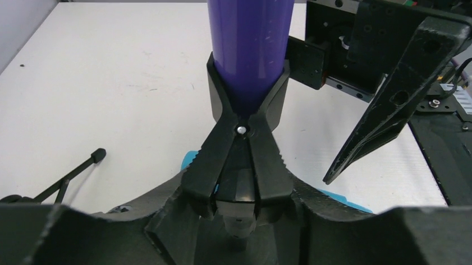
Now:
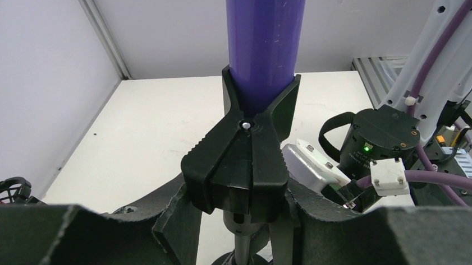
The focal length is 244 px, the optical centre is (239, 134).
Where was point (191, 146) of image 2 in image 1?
[156, 80]
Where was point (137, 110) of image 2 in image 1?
[83, 38]
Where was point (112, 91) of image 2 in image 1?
[45, 15]
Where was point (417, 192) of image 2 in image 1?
[417, 128]
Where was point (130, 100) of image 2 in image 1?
[72, 26]
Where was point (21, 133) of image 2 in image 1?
out of view
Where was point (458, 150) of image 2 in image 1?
[456, 87]
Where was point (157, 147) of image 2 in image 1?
[111, 81]
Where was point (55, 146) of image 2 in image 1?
out of view
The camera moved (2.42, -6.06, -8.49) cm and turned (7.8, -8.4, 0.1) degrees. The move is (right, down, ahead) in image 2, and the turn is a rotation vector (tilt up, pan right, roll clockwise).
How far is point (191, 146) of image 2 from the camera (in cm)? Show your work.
In image 1: (156, 80)
Lens distortion: small
Corrected for the turn = (156, 80) rotated by (-7.8, 8.4, -0.1) degrees = (195, 116)
Disparity in y = 116 − 146 = -30 px
Pixels from centre = 116 − 134 = -18 px
Depth = (focal length × move down − pixels from centre × move ahead) ÷ disparity = (244 × (-6.06) − (-18) × (-8.49)) ÷ (-30) = (-1478.64 − 152.82) ÷ (-30) = -1631.46 ÷ (-30) = 54.4 cm
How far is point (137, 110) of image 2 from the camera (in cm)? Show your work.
In image 1: (83, 38)
Lens distortion: small
Corrected for the turn = (83, 38) rotated by (-7.8, 8.4, -0.1) degrees = (134, 80)
Disparity in y = 80 − 110 = -30 px
Pixels from centre = 80 − 134 = -54 px
Depth = (focal length × move down − pixels from centre × move ahead) ÷ disparity = (244 × (-6.06) − (-54) × (-8.49)) ÷ (-30) = (-1478.64 − 458.46) ÷ (-30) = -1937.1 ÷ (-30) = 64.6 cm
